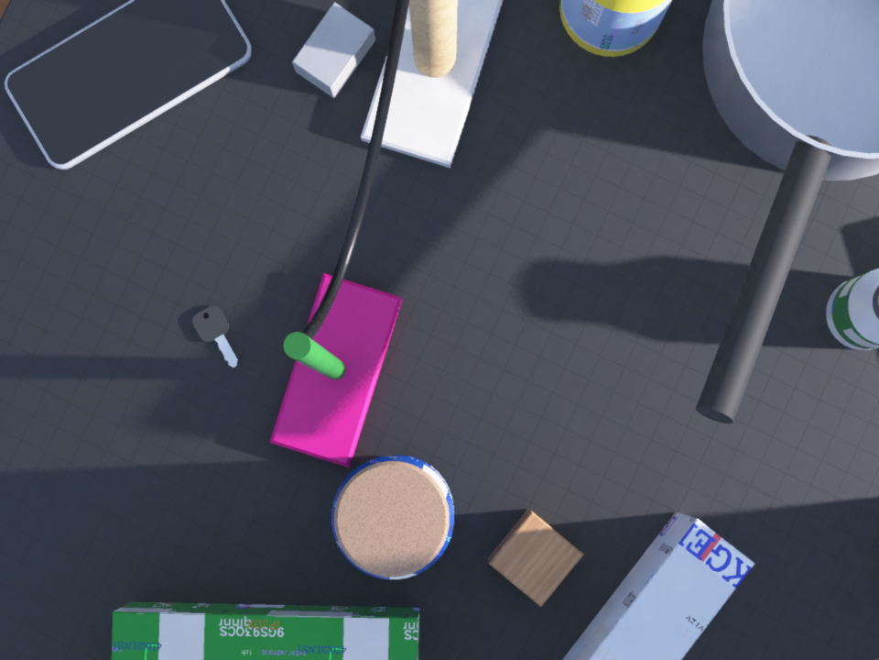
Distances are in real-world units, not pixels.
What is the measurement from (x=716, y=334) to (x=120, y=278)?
374 millimetres

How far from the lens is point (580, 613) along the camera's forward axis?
3.299 feet

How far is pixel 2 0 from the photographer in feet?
6.501

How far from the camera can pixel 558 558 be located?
0.968m

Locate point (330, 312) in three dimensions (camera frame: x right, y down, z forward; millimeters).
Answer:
(-67, -11, 1004)

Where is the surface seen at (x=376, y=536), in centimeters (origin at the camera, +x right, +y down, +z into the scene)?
(-3.5, 11.5, 90.6)

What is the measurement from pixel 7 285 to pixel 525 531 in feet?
1.171

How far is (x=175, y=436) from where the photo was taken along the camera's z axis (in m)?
1.014

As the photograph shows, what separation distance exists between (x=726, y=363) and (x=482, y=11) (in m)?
0.280

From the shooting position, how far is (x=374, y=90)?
102.9cm

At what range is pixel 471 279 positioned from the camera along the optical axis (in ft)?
3.347

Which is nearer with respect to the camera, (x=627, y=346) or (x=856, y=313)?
(x=856, y=313)

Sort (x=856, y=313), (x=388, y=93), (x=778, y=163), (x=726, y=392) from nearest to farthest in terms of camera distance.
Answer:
(x=388, y=93) → (x=726, y=392) → (x=856, y=313) → (x=778, y=163)

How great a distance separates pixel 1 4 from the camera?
1981 mm

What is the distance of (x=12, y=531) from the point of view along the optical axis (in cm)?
101.1

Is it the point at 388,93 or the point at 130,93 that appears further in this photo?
the point at 130,93

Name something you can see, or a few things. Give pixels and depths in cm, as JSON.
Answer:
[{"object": "phone", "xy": [124, 73], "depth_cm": 102.2}, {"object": "jar", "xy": [393, 517], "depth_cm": 90.6}]

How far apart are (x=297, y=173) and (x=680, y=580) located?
0.345 meters
